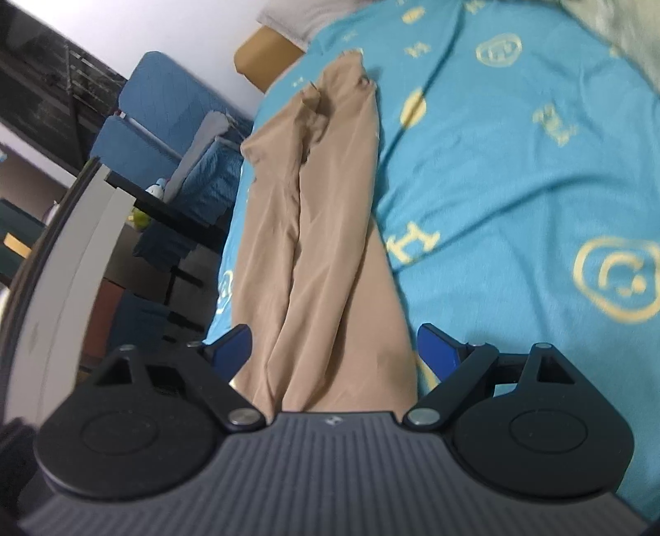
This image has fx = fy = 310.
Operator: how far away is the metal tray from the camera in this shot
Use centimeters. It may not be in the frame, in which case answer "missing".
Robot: missing
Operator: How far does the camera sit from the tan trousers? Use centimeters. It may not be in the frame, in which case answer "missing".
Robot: About 29.7 centimetres from the camera.
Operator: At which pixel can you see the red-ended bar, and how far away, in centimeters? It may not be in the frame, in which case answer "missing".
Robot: missing
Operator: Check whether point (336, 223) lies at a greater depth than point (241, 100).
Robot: No.
